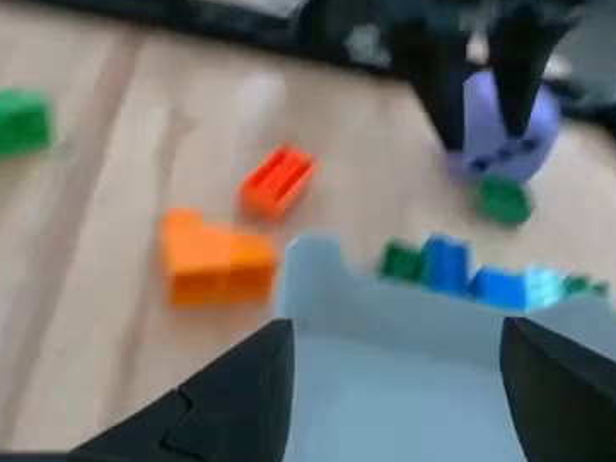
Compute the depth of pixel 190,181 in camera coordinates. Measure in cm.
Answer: 41.5 cm.
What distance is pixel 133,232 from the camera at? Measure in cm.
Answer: 36.6 cm.
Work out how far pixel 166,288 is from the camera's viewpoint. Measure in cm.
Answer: 33.9 cm.
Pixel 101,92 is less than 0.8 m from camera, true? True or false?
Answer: True.
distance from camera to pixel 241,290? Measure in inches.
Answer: 13.5 in.
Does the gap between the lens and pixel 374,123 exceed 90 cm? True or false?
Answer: False.
